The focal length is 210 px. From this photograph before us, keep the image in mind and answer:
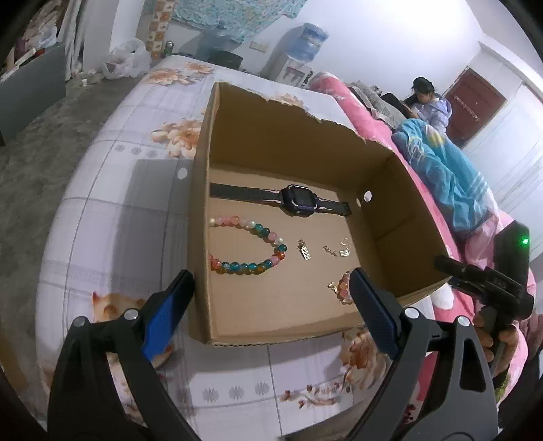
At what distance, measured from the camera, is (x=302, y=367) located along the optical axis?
17.3 cm

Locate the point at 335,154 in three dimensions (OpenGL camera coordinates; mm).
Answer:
(89, 89, -282)

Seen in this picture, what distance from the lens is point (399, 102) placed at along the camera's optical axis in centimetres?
132.3

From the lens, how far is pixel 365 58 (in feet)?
5.041

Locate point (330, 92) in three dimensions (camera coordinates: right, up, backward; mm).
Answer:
(223, 487, -697)

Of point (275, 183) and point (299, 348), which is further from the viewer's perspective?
point (275, 183)

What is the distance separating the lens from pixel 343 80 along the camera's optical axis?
1.774 m

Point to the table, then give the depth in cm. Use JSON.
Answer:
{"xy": [112, 210], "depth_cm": 16.9}

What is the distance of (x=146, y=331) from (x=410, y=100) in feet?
7.089

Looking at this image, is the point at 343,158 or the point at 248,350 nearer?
the point at 248,350

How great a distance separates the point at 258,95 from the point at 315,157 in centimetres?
12.1

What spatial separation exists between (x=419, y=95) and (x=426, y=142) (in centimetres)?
110.9

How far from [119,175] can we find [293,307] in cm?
24.6

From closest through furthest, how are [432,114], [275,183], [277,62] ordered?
[275,183], [432,114], [277,62]

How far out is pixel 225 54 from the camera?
51.29 inches

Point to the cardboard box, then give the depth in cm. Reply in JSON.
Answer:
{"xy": [390, 210], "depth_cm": 29.7}

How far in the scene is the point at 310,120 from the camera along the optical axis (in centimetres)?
23.4

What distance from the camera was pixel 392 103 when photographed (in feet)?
4.389

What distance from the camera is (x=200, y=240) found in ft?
0.348

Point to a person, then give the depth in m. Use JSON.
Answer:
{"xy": [428, 101], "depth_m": 1.233}
